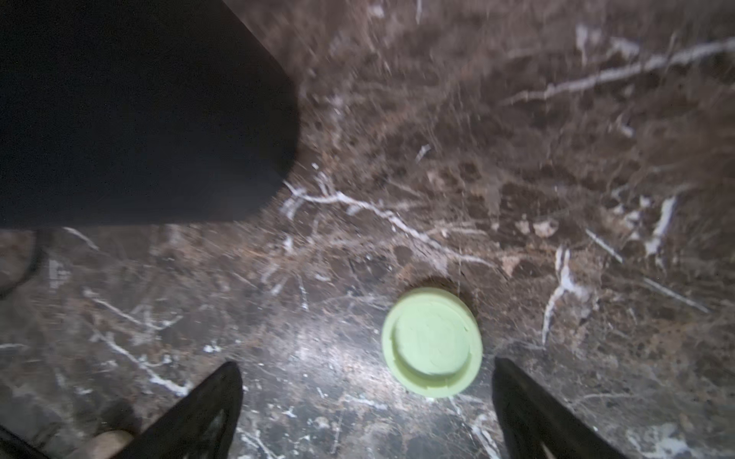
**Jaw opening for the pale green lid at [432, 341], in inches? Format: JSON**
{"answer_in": 3.1}

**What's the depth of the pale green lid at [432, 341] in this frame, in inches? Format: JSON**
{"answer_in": 8.5}

